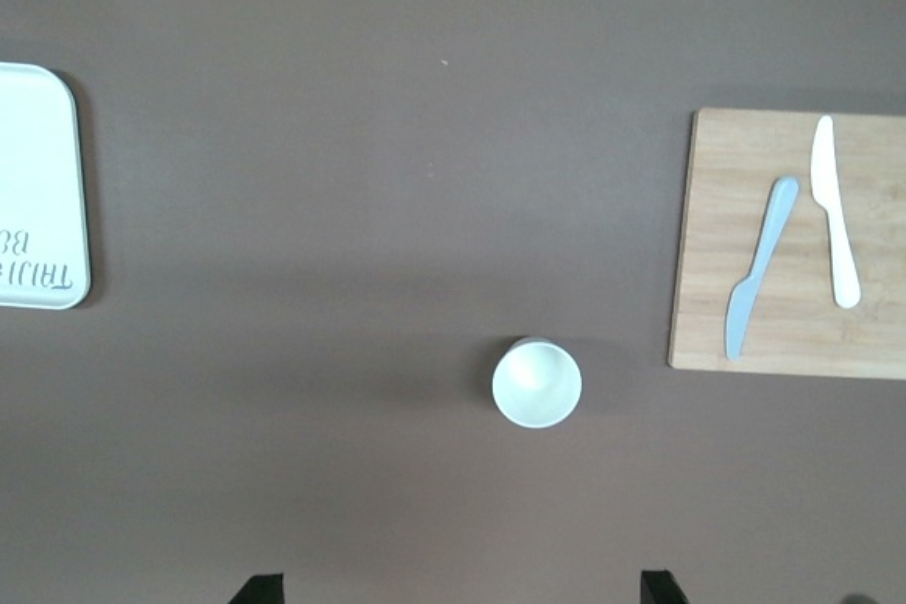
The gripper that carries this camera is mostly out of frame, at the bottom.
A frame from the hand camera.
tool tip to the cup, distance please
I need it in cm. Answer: Around 39.3 cm, I'd say.
